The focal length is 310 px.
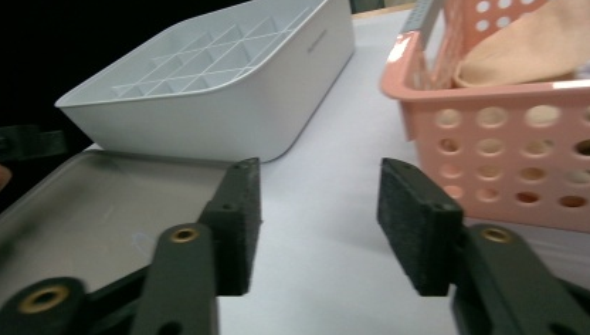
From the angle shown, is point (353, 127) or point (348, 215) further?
point (353, 127)

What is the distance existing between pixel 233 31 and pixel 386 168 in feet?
1.359

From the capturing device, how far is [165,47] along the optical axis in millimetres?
478

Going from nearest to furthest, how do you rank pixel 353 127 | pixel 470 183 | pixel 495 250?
pixel 495 250
pixel 470 183
pixel 353 127

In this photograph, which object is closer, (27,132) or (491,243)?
(491,243)

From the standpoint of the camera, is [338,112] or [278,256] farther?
[338,112]

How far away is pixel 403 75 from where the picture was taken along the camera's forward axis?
13.4cm

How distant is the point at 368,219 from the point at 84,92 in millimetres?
391

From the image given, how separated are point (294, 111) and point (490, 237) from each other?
0.671 feet

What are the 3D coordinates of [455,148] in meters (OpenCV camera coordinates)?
(0.070, -0.008, 0.133)

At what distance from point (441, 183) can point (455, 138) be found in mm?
32

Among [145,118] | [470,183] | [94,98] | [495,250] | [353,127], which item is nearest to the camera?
[495,250]

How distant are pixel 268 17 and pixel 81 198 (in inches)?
12.48

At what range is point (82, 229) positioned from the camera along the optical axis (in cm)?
28.3

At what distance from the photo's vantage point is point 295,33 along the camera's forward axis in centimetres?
24.5

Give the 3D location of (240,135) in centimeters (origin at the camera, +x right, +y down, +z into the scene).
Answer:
(-4.3, -2.5, 24.1)

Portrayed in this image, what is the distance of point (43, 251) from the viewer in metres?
0.276

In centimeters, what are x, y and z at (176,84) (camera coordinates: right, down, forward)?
(-13.5, -9.5, 35.0)

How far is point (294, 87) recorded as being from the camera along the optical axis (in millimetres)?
254

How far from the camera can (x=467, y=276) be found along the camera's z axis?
0.232 feet

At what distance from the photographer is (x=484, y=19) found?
25.9cm

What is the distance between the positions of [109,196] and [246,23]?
29.4 cm

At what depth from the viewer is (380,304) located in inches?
5.80
